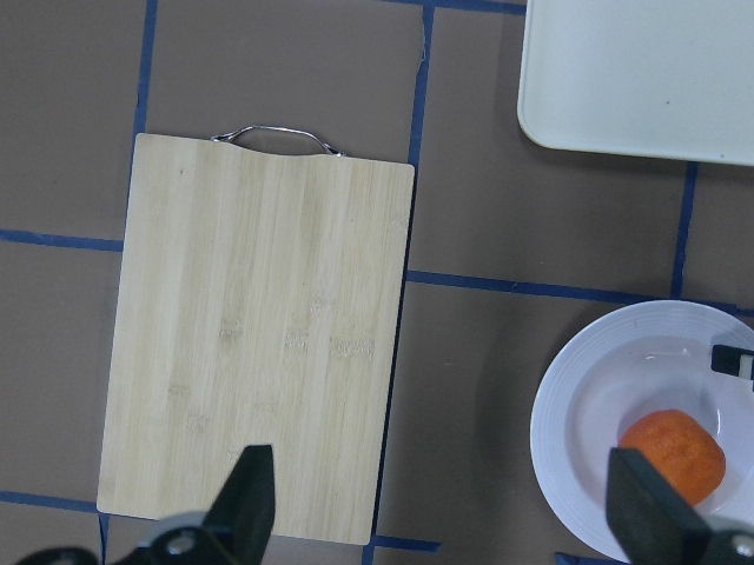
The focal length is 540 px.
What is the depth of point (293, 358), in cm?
47.3
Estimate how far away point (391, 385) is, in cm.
48.2
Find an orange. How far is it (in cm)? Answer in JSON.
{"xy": [687, 456], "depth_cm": 43.1}
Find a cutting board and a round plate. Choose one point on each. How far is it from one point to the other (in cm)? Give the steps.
Cutting board: pixel (263, 267), depth ≈ 47.1 cm
Round plate: pixel (640, 359), depth ≈ 46.7 cm
Difference across the image ≈ 33.3 cm
Depth difference = 47.1 - 46.7 = 0.4 cm
Straight-line distance = √(difference across the image² + depth difference²) = √(33.3² + 0.4²) = 33.3 cm
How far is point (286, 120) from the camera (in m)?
0.476
